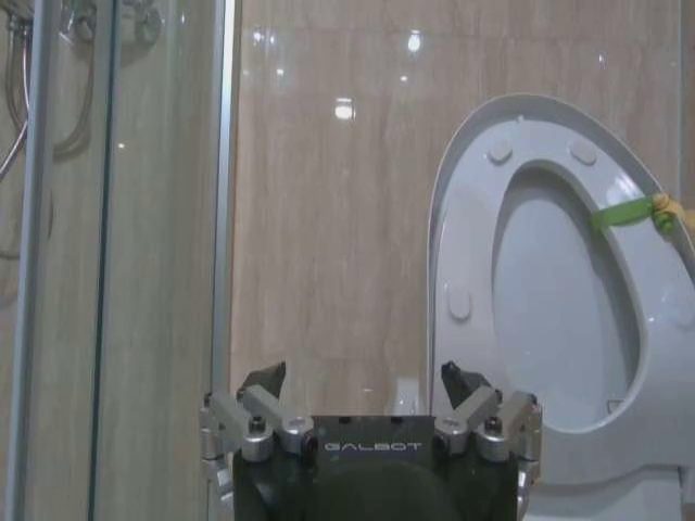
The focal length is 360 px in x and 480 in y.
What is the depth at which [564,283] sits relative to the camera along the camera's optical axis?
0.532 m

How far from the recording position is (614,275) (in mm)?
531

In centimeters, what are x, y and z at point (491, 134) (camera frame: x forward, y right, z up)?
(55.6, 22.4, 16.3)

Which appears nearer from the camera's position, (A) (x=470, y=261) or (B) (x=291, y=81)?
(A) (x=470, y=261)

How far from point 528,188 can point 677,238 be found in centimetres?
19.9

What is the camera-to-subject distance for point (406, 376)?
0.783m

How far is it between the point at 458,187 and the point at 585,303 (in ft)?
0.757

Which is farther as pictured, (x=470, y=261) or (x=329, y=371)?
(x=329, y=371)

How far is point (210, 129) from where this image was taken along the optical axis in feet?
2.506

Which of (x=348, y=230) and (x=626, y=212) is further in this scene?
(x=348, y=230)

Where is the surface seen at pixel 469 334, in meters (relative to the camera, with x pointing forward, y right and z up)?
(0.463, 0.157, -0.062)

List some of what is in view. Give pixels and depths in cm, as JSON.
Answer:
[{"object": "toilet lid", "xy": [565, 293], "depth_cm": 53.0}]

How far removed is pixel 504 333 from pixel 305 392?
1.401 feet

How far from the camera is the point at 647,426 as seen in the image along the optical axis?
0.442 metres

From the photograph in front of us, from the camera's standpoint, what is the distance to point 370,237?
0.803 m

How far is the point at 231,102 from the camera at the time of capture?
30.88 inches

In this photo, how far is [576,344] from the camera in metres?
0.518

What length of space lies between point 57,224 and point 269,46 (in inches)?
21.14
